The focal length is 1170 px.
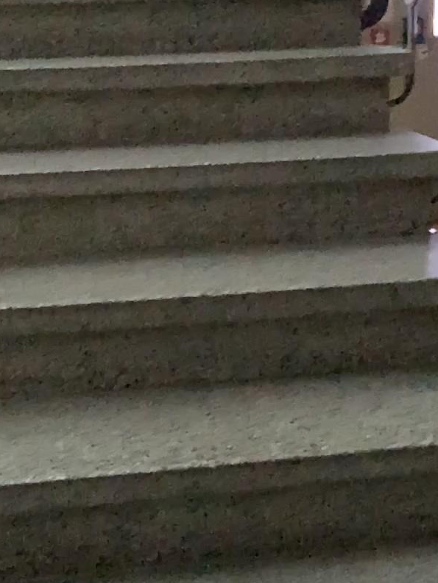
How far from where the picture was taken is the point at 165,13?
2.65 meters

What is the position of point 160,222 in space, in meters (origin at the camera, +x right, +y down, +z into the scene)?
(-0.10, -0.12, 2.07)

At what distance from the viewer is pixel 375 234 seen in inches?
83.5

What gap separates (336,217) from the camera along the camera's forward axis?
2101 mm

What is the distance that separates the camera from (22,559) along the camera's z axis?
5.10 ft

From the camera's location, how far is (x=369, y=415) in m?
1.70

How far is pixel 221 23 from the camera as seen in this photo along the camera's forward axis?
105 inches

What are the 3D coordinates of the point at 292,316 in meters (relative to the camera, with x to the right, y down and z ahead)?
(0.12, 0.04, 1.85)

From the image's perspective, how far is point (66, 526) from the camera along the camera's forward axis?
5.09 ft

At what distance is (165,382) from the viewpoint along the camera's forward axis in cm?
183

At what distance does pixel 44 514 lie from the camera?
5.06ft
